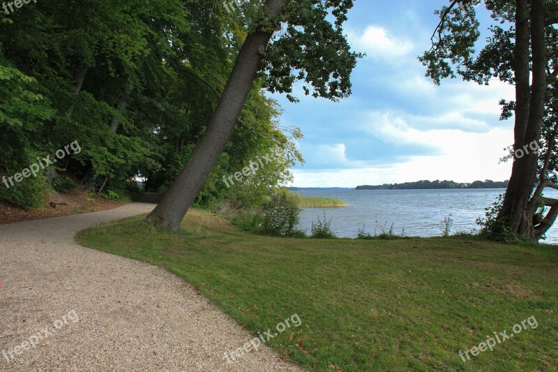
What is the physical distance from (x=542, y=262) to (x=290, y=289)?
6.17 m

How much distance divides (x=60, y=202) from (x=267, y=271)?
46.1 ft

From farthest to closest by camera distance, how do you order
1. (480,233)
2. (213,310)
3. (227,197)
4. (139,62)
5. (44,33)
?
(227,197)
(139,62)
(480,233)
(44,33)
(213,310)

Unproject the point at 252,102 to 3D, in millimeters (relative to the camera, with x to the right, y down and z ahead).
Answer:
(-1588, -4949, 20750)

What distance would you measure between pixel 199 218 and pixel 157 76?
6766 mm

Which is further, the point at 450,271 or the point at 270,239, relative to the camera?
the point at 270,239

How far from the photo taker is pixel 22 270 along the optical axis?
5.90 meters

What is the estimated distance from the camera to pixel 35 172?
12.2 m

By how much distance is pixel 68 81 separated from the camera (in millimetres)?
11719

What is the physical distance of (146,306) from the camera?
4.66 metres

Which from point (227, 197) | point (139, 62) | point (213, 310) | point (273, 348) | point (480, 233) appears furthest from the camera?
point (227, 197)

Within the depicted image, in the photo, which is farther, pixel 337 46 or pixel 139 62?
pixel 139 62

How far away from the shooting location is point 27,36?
870cm

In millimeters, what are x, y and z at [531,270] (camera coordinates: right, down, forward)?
(5178, 1733, 7207)

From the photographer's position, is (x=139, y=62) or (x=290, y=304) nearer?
(x=290, y=304)

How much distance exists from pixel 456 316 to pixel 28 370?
4.98 metres

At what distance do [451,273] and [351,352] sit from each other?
417 centimetres

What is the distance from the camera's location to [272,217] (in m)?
13.9

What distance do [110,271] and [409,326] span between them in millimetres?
4884

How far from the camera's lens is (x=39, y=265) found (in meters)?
6.25

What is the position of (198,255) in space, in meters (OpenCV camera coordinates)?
(-1.80, 1.56, 7.83)

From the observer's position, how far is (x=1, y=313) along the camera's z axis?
4.15 m

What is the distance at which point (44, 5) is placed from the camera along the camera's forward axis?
9.43m
